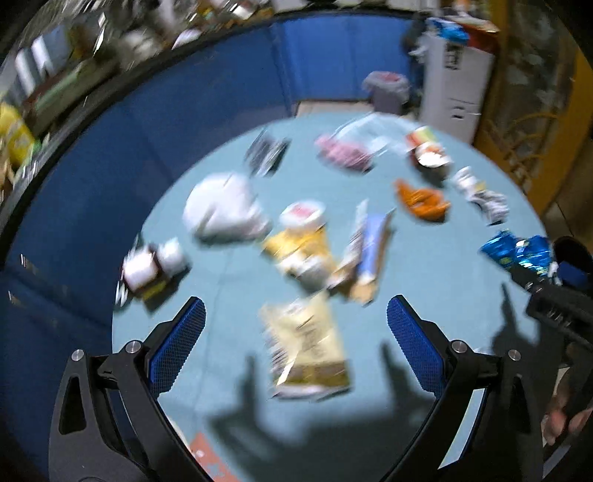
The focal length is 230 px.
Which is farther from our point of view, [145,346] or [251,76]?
[251,76]

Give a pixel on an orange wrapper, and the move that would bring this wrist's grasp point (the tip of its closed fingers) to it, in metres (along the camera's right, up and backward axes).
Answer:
(422,200), offset (0.126, 0.073, -0.069)

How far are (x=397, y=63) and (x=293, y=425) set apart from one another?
184.8 cm

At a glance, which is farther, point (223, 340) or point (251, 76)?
point (251, 76)

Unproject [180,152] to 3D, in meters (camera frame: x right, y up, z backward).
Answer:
(-0.299, 0.221, -0.510)

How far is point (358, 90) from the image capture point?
1.420 metres

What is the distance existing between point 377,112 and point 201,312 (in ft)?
5.536

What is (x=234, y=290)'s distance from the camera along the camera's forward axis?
194 millimetres

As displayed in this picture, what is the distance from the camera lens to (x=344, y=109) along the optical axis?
1.477 metres

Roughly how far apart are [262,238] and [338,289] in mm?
89

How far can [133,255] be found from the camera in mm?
176

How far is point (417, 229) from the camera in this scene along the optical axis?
0.651ft

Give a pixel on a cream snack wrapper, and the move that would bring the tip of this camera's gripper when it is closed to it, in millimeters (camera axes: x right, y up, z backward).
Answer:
[307,348], offset (8, -35, -2)

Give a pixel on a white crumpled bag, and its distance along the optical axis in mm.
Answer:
(226,207), 206 mm

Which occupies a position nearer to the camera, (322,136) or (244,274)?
(244,274)

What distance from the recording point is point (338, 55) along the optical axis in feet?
3.965

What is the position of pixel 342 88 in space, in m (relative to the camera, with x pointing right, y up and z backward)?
(0.354, 1.133, -1.444)

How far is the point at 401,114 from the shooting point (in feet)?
4.383

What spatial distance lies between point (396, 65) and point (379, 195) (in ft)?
5.321

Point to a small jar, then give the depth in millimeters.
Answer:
(152, 267), 177 millimeters

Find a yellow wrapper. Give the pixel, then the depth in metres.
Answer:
(300, 248), 0.193 metres

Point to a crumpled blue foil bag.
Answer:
[519,252]

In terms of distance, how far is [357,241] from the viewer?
6.79 inches
